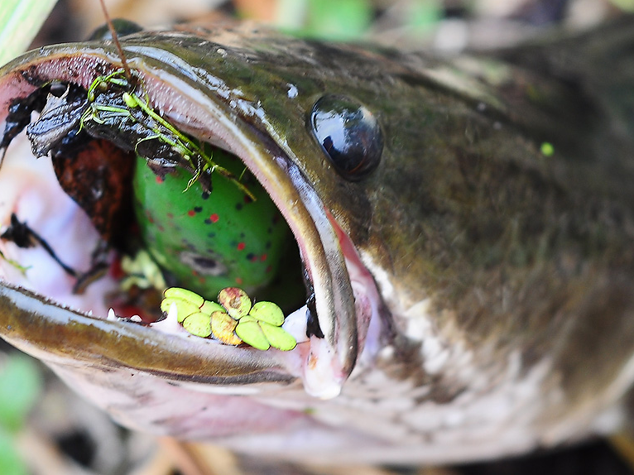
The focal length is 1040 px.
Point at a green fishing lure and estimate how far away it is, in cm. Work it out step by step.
Pixel: (209, 227)
Opposite edges: (135, 191), (279, 262)
Size in the image = sqrt((279 - 135)**2 + (262 - 191)**2) = 161 px
Actual size ~ 2.2 cm
Distance = focal length * actual size / size in the image = 1040 * 2.2 / 161 = 14.2 cm
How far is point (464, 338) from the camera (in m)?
0.156
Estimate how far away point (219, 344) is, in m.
0.126
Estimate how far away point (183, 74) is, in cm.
12.1
